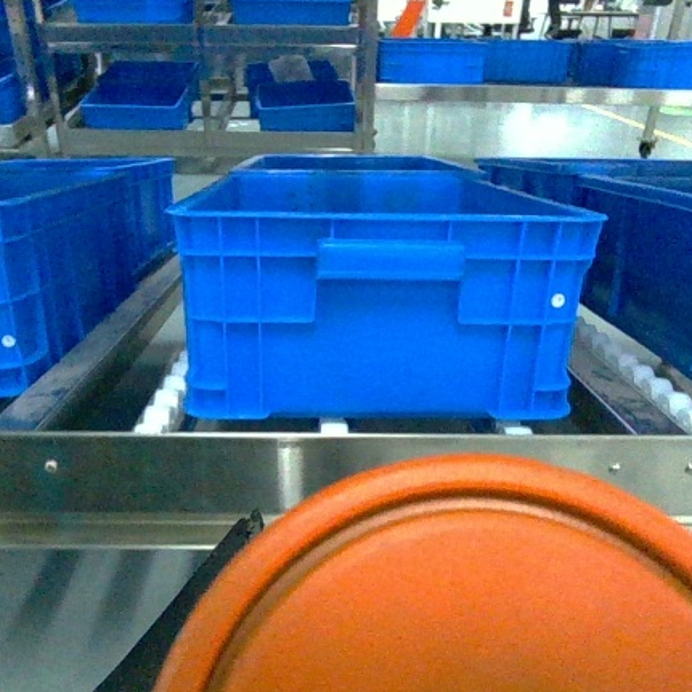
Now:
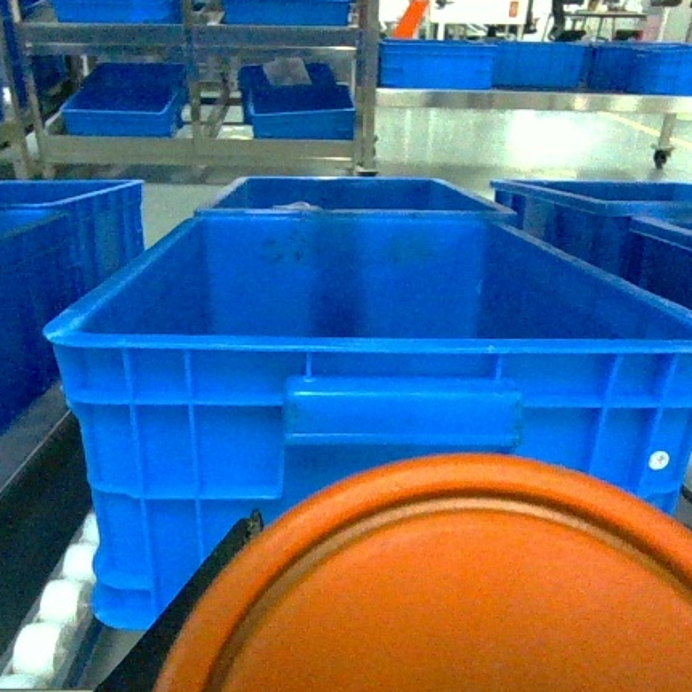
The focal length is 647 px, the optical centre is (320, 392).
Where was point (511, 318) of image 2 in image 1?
hidden
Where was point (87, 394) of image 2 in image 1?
[192, 250]
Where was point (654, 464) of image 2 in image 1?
[555, 303]
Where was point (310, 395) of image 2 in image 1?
[333, 246]
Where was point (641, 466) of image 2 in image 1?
[545, 303]
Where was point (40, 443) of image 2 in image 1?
[126, 332]
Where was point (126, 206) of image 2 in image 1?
[161, 178]
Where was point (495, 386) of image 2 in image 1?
[448, 243]
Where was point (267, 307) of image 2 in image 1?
hidden
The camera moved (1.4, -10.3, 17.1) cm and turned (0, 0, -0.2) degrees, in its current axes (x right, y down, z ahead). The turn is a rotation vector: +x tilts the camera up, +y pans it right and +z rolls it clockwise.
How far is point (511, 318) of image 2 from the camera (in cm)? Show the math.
Same point in image 1: hidden, so can't triangulate
Depth by eye ~ 59.1 cm
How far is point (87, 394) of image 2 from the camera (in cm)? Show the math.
Same point in image 1: (192, 250)
Lens distortion: small
With the camera's turn undone = (192, 250) rotated by (0, 0, 0.2) degrees = (192, 250)
Disparity in y = 250 - 394 = -144 px
Pixels from centre = 250 - 392 = -142 px
Depth = (focal length * move down - pixels from centre * move ahead) / disparity = (647 * (-10.3) - (-142) * 17.1) / (-144) = (-6664.1 - (-2428.2)) / (-144) = -4235.9 / (-144) = 29.4 cm
